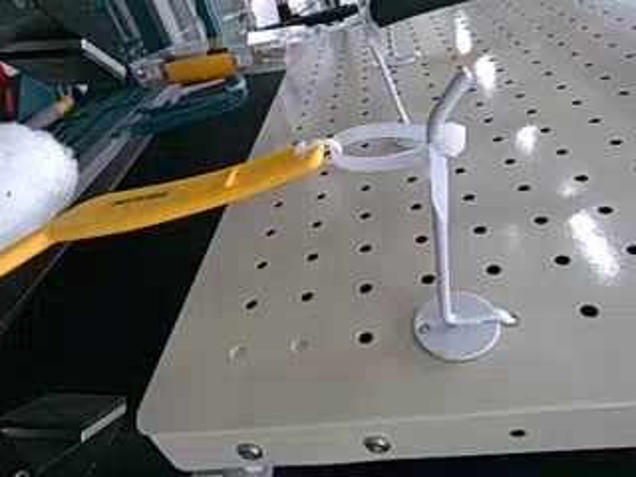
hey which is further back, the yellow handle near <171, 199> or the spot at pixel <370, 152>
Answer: Farther: the spot at pixel <370, 152>
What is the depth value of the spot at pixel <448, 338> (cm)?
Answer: 16.5 centimeters.
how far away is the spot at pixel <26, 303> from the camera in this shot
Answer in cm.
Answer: The camera is 43.6 centimeters from the spot at pixel <26, 303>.
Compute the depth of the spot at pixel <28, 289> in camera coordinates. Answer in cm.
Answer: The depth is 44.7 centimeters.
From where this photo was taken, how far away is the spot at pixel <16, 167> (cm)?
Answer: I'd estimate 16.7 centimeters.
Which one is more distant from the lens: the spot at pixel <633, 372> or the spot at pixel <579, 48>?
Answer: The spot at pixel <579, 48> is farther.
